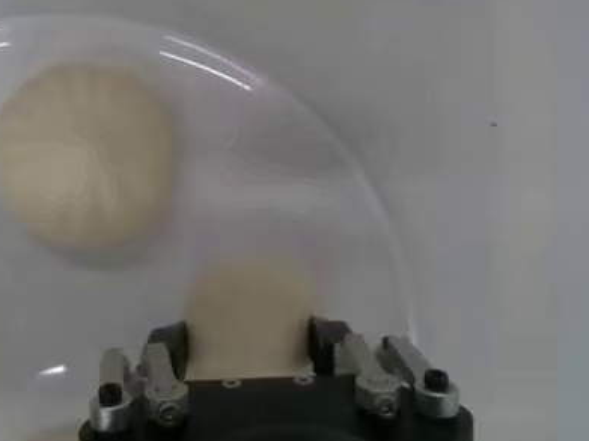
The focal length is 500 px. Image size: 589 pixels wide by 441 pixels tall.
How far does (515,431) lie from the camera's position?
314 mm

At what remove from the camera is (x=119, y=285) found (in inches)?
9.21

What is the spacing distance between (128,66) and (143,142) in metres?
0.04

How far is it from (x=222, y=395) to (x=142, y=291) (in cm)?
10.5

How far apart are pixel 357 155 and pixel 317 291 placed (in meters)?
0.08

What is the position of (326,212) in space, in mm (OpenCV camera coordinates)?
(16, -4, 276)

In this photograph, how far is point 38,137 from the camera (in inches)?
8.67

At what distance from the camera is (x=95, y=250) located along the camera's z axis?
22.9 centimetres

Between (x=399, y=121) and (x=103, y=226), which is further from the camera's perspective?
(x=399, y=121)

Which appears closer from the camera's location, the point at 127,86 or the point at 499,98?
the point at 127,86

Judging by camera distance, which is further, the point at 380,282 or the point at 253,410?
the point at 380,282

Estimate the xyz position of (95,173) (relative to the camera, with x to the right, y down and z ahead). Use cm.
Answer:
(-9.5, -2.2, 22.7)

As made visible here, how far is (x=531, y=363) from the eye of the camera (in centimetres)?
32.1

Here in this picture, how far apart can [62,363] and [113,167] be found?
0.10m

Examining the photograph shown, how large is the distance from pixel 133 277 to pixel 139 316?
0.02 m

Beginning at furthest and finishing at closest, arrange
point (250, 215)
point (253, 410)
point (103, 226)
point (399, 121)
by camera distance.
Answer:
point (399, 121) → point (250, 215) → point (103, 226) → point (253, 410)

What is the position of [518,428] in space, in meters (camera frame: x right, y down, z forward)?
(0.131, 0.123, 0.315)

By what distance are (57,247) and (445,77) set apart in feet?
0.79

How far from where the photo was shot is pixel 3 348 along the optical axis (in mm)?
214

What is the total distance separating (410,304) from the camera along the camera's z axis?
293mm

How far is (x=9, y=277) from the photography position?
217mm

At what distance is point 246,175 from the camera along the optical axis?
26.0 centimetres

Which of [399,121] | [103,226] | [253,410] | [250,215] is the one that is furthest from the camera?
[399,121]
